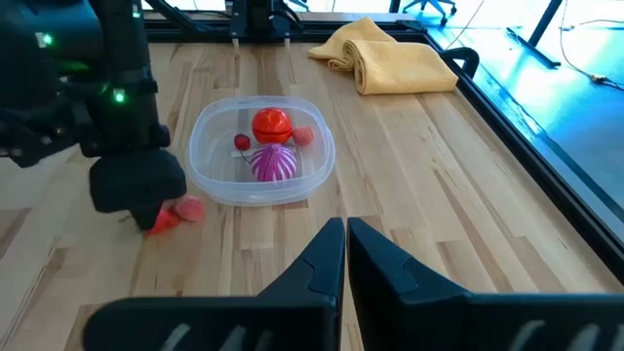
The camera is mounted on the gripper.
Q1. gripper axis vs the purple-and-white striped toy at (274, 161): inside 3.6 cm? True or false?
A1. false

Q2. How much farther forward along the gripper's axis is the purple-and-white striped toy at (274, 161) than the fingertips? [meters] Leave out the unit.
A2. 0.271

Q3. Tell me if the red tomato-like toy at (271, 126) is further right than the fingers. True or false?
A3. false

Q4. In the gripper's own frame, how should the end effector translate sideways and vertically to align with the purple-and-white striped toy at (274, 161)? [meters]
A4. left: 0.064, down: 0.062

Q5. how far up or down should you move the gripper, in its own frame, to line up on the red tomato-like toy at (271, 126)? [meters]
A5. down: 0.028

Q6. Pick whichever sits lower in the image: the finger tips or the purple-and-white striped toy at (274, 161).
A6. the finger tips

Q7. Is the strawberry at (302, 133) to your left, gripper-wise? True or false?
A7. true

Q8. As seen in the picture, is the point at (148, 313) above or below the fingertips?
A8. below

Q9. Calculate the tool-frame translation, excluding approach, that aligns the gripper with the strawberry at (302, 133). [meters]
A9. left: 0.033, down: 0.044

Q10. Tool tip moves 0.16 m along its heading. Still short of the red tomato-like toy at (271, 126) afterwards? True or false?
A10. true

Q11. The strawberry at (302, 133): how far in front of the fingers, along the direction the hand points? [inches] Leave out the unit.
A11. 13.7

